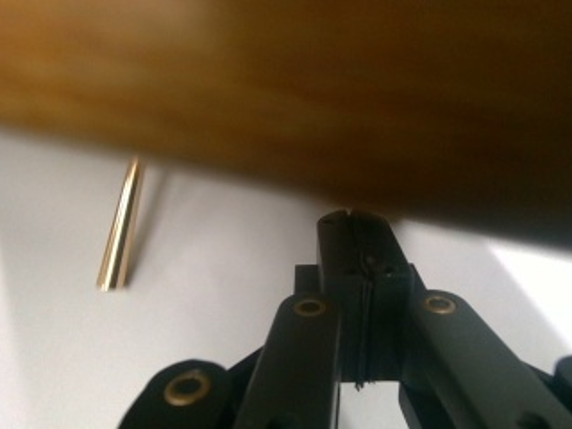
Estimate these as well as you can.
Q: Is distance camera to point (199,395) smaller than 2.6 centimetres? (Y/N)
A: N
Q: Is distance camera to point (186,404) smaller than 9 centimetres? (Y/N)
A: Y
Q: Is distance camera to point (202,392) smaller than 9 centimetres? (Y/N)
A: Y
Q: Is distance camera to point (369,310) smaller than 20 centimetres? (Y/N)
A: Y
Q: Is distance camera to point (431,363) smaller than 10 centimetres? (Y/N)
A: Y
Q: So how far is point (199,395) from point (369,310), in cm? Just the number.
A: 3.8
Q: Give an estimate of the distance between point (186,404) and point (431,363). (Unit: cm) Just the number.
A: 3.9
